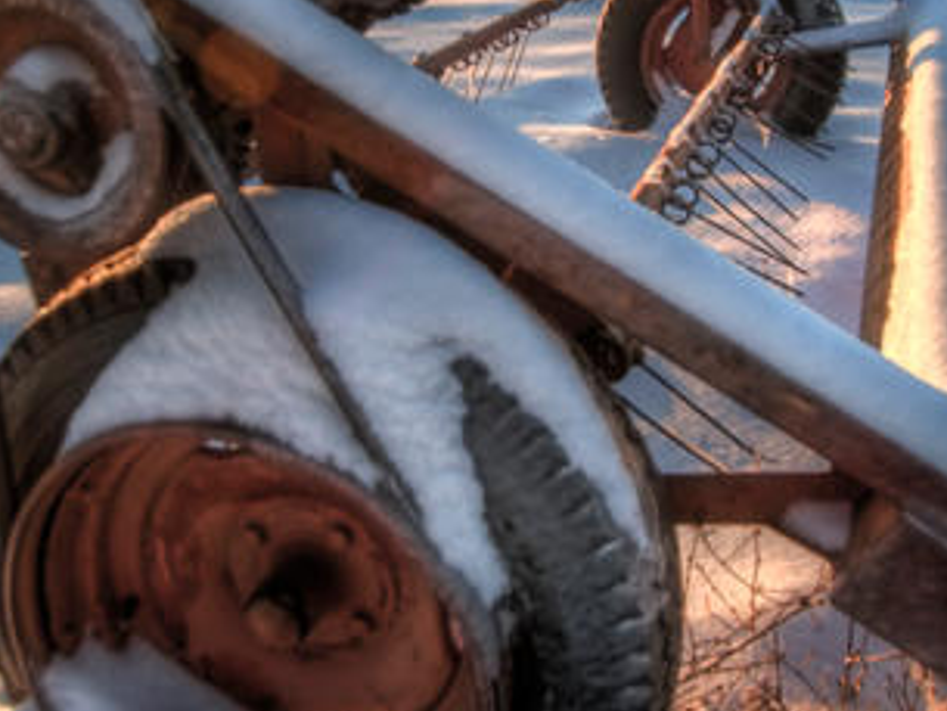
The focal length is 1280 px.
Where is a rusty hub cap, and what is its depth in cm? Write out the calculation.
Position in the image: (259, 591)
Opposite edges: (41, 485), (495, 709)
Apparent size = √((495 - 41)² + (709 - 485)²) = 506 px
True size ≈ 36.0 cm
Distance = focal length · true size / apparent size = 1280 · 36.0 / 506 = 91.1 cm
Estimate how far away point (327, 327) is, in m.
0.832
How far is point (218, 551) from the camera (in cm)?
93.8
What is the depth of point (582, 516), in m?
0.797
